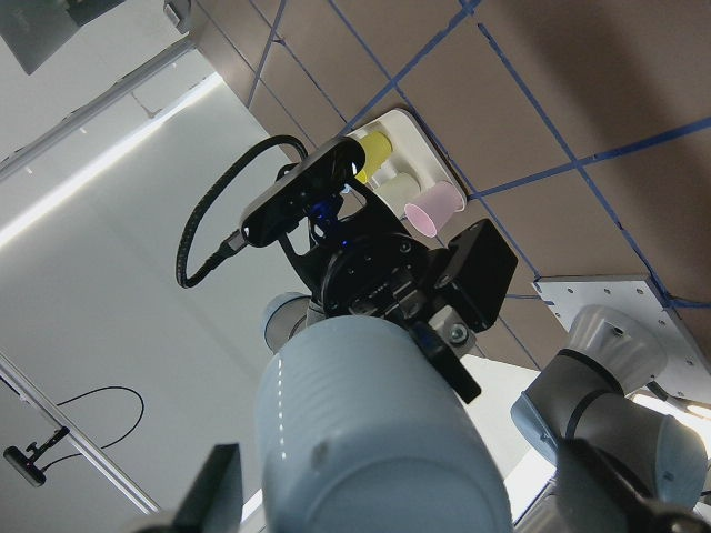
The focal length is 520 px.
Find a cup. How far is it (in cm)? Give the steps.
Pixel: (433, 208)
Edges: (414, 226), (455, 187)
Span in the image = √((455 - 414)² + (226 - 187)²) = 57 px
True span ≈ 10.3 cm
Distance from the camera = focal length × true span / span in the image = 520 × 10.3 / 57 = 94.0 cm
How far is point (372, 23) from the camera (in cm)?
78.0
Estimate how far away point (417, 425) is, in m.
0.14
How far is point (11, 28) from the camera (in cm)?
113.0
